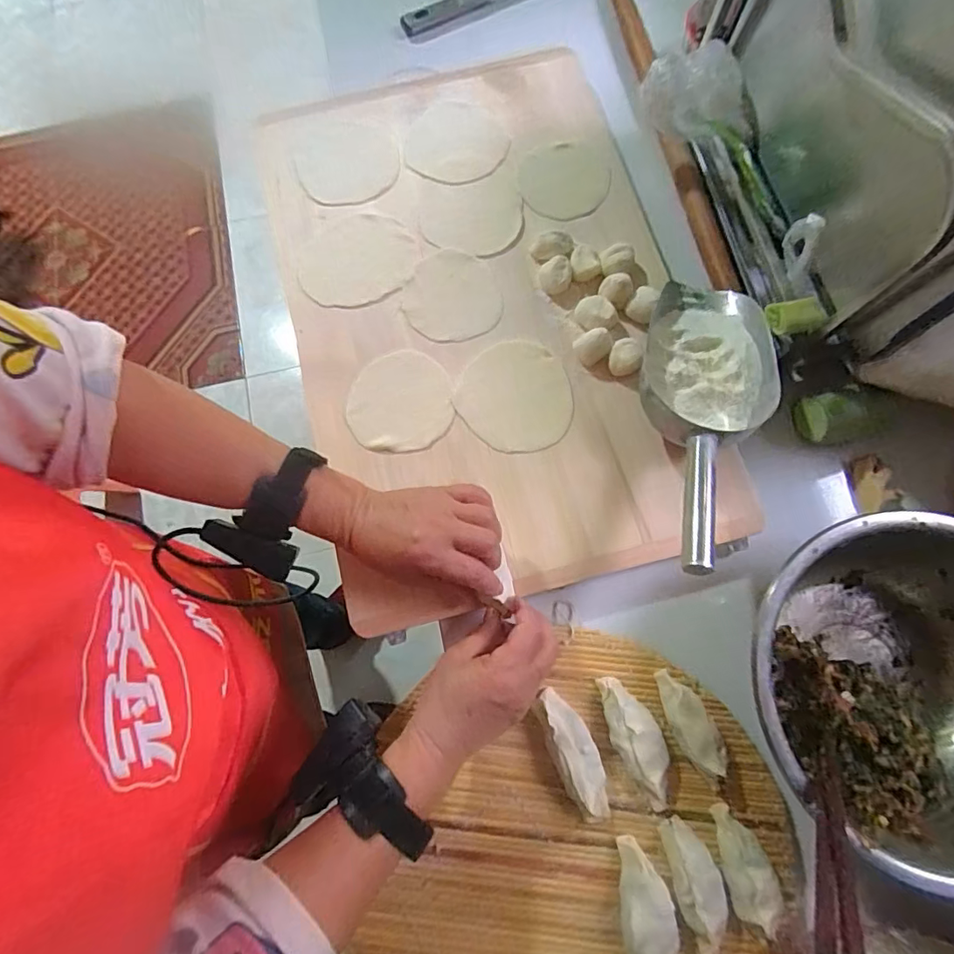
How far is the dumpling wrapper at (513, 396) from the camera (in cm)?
47.1
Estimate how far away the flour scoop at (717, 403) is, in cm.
42.1
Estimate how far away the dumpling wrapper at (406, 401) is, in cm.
47.2
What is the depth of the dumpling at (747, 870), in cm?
38.3
